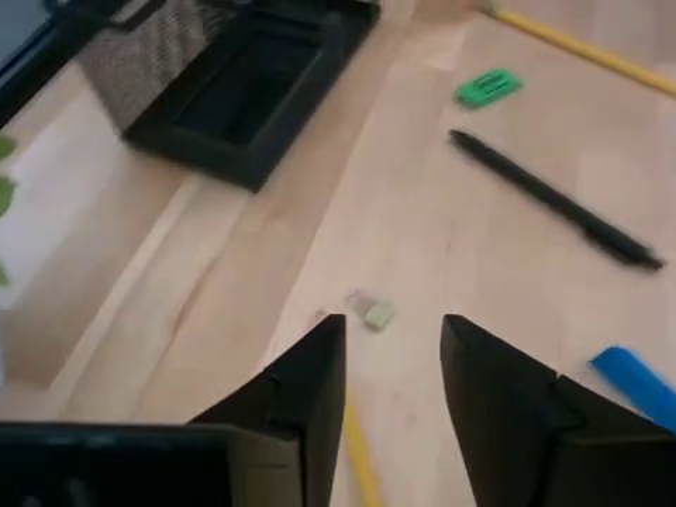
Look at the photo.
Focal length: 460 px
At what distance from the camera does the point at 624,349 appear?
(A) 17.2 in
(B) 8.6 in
(B)

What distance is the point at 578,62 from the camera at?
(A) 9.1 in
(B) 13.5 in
(B)

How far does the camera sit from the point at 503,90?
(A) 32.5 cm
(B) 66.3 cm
(A)

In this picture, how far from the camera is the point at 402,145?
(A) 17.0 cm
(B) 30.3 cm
(B)

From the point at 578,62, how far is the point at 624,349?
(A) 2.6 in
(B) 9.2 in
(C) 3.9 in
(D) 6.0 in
(B)

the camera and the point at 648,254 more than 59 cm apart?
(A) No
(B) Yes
(A)

